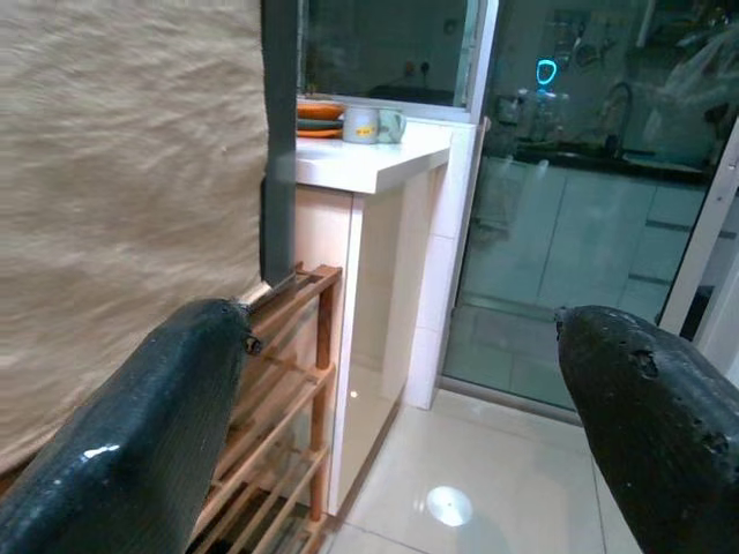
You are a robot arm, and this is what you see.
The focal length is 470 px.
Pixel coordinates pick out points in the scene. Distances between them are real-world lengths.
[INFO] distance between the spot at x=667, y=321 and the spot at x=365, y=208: 34.0 inches
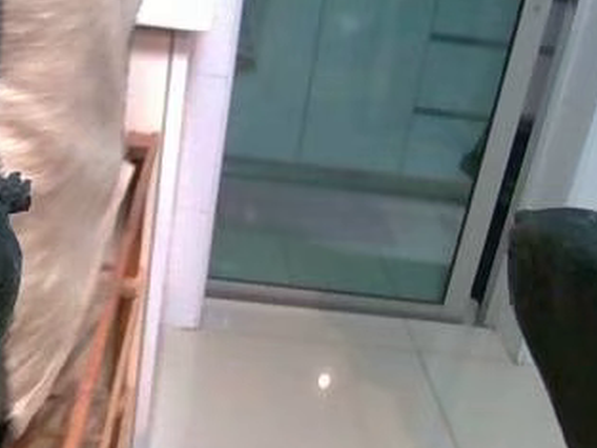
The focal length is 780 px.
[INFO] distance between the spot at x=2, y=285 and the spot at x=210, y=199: 51.8 inches
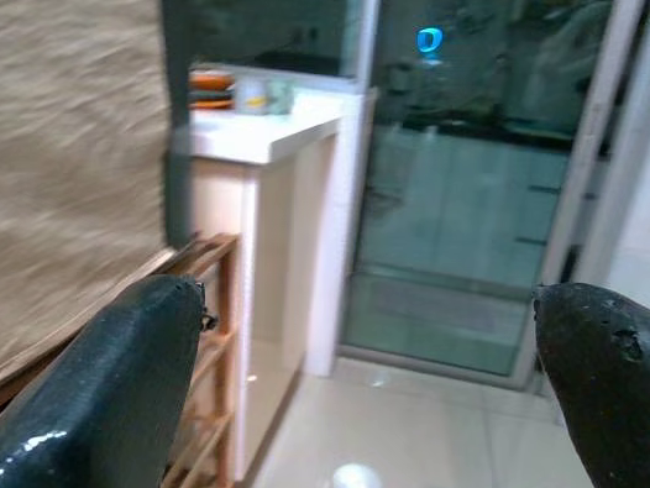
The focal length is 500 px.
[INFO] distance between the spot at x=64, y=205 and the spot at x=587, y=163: 44.0 inches
